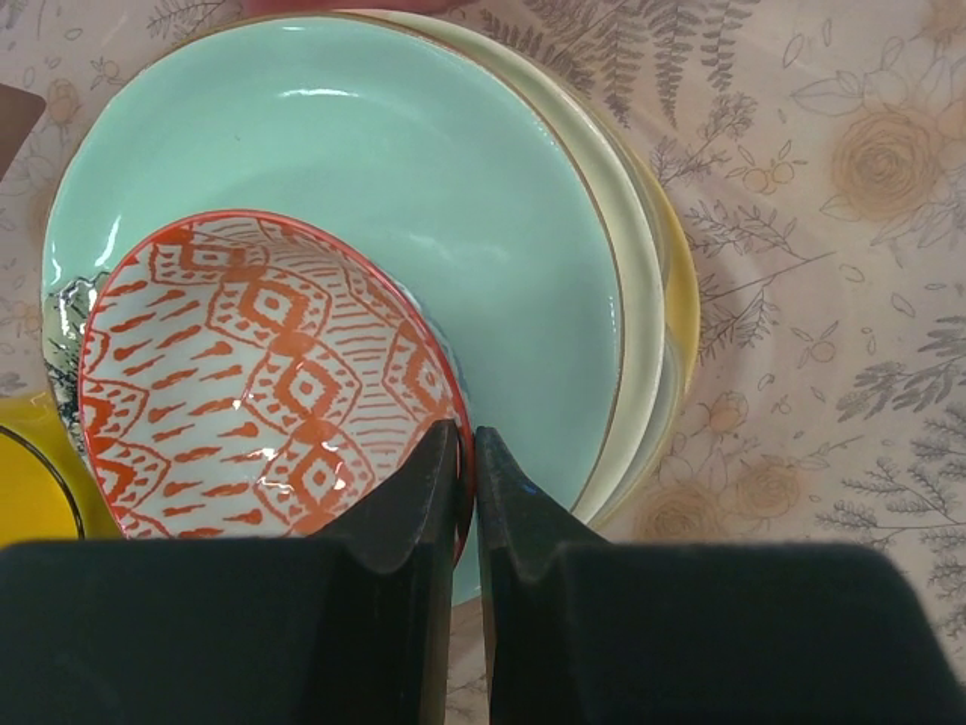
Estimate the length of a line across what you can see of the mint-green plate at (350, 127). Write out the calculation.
Real size ≈ 17.5 cm
Edges: (102, 113), (620, 323)
Size in the image = sqrt((620 - 102)^2 + (323 - 113)^2) = 559 px
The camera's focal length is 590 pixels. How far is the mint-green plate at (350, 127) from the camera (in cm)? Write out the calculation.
Depth = focal length * real size / size in the image = 590 * 17.5 / 559 = 18.5 cm
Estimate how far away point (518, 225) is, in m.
0.18
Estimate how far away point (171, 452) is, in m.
0.17
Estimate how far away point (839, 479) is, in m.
0.25
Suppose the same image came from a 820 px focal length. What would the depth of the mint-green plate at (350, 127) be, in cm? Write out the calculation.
Depth = focal length * real size / size in the image = 820 * 17.5 / 559 = 25.7 cm
